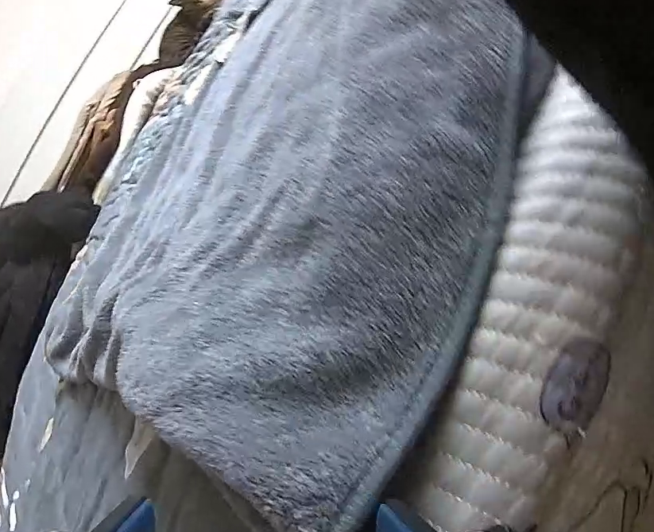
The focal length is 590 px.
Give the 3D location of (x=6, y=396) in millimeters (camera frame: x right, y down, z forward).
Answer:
(-876, 336, 1436)

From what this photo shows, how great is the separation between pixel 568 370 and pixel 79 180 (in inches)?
64.70

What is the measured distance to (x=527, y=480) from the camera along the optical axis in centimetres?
13.6

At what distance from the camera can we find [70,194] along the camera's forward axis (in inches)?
59.03

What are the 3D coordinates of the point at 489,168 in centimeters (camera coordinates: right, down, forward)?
(5.3, -3.3, 19.0)

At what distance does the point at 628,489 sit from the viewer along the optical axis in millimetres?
128

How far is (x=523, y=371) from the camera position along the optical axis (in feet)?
0.49

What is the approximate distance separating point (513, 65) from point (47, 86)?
6.512 ft

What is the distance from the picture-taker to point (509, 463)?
5.56 inches

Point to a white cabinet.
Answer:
(59, 143)

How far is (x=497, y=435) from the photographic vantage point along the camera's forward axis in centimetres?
14.8

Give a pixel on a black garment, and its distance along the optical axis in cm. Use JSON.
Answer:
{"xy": [26, 300], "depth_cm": 145.3}

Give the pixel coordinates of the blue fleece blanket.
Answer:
(313, 223)

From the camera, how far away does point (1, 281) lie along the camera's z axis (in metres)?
1.50

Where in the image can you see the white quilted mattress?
(551, 318)

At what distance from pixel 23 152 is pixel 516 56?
6.367 ft

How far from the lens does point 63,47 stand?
183.7 cm
